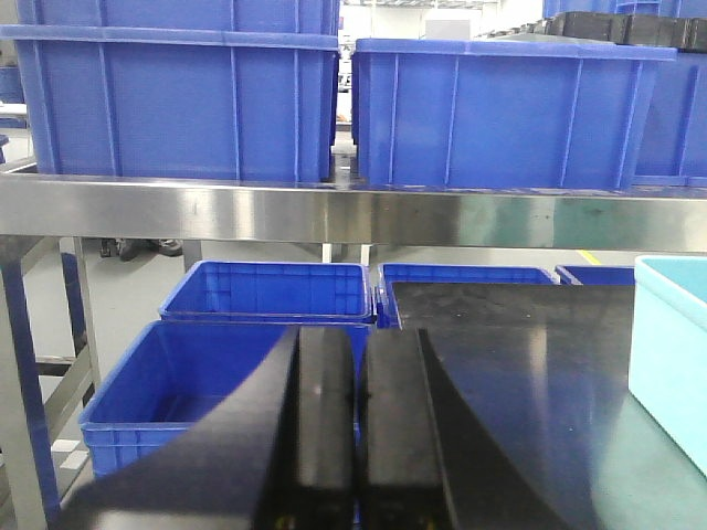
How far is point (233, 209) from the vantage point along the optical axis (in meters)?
0.58

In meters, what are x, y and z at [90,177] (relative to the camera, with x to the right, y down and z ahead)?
(-0.274, -0.070, 0.603)

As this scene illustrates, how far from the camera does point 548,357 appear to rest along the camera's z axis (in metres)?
0.46

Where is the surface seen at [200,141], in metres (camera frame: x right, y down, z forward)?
(-0.157, -0.111, 0.613)

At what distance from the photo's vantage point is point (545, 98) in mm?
622

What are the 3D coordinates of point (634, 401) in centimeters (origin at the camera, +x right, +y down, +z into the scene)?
(21.4, 11.7, 40.3)

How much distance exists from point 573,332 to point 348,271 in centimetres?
79.4

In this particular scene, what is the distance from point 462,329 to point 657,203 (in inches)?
10.48

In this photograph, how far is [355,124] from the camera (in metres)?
0.73

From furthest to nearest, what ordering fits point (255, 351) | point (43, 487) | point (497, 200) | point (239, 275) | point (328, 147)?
point (239, 275) → point (255, 351) → point (43, 487) → point (328, 147) → point (497, 200)

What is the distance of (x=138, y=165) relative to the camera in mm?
617

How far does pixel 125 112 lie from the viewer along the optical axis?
599 millimetres

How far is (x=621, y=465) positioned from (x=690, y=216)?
36.4 centimetres

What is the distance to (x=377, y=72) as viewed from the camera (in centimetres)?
60.7

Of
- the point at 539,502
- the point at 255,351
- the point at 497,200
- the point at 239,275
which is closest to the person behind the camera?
the point at 539,502

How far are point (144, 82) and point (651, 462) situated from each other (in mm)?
565

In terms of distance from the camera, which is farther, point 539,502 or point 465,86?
point 465,86

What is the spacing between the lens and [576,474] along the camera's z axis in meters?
0.33

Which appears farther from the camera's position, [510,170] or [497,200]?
[510,170]

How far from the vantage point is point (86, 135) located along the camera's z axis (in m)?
0.60

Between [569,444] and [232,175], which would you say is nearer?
[569,444]

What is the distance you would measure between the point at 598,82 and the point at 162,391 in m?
0.84

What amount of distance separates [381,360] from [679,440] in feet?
1.12
